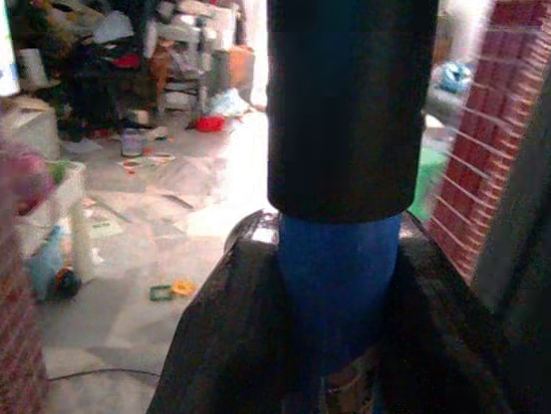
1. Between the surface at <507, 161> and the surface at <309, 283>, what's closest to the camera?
surface at <309, 283>
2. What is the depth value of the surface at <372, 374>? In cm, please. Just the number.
7.5
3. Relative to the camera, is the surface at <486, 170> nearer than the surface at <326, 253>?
No.
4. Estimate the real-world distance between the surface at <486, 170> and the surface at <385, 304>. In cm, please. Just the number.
75.7
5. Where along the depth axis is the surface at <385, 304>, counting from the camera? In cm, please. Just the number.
7.0
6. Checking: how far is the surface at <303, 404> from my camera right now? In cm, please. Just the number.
7.9
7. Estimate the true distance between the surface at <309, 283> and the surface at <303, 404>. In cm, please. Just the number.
2.9
